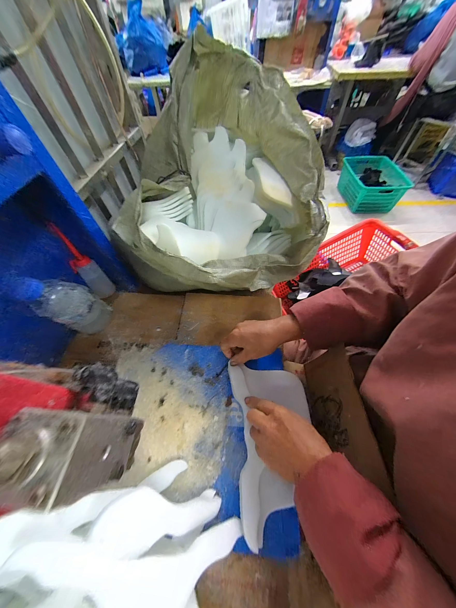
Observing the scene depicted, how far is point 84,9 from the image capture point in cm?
47.4

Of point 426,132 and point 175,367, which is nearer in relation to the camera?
point 175,367

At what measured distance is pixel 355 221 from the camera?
5.272 ft

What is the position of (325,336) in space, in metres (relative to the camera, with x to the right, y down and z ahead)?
(0.166, 0.056, 0.339)

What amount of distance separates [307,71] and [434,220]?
1.631 meters

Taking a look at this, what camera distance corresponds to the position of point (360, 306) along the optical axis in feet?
1.032

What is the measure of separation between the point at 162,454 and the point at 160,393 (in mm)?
97

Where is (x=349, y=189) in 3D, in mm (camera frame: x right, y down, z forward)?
(1013, -957, 1661)

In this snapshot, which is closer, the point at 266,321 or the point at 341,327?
the point at 341,327

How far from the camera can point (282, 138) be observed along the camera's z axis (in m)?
0.521

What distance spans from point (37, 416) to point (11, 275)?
39.3 cm

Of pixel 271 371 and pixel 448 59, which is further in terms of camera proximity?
pixel 448 59

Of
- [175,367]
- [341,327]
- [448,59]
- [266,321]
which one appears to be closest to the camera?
[341,327]

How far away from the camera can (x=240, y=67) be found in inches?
19.45

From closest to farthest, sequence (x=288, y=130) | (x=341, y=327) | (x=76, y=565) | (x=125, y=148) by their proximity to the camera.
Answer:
(x=76, y=565) → (x=341, y=327) → (x=288, y=130) → (x=125, y=148)

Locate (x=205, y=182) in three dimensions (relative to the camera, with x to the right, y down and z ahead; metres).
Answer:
(-0.064, -0.340, 0.557)

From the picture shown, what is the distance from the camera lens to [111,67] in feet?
1.852

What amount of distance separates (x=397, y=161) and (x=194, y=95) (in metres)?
2.319

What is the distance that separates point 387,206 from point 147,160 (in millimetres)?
1825

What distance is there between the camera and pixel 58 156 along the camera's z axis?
46.1 centimetres

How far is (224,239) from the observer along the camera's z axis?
0.541 m

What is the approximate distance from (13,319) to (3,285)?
0.059 m

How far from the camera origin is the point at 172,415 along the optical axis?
14.37 inches
